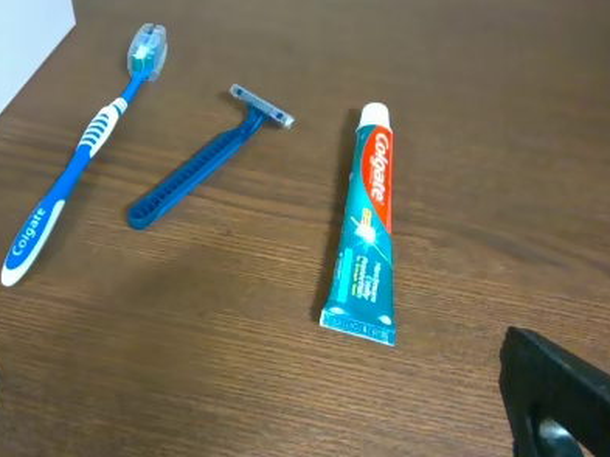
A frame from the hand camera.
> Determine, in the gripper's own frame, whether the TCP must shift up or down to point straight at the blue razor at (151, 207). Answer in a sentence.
For pointing at the blue razor at (151, 207), the required vertical shift in the gripper's frame is down.
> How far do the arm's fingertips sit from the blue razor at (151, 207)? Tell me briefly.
177 millimeters away.
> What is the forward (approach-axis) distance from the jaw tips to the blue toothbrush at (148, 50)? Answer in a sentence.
That'd be 259 millimeters.
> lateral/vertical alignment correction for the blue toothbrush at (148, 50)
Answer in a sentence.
Move the gripper 58 millimeters to the left and 9 millimeters up.
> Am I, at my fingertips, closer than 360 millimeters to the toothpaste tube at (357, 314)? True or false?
True.
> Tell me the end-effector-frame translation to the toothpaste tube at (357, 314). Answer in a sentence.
The fingertips will meet the toothpaste tube at (357, 314) after a gripper-frame move of 56 millimeters to the right, 82 millimeters down and 111 millimeters forward.
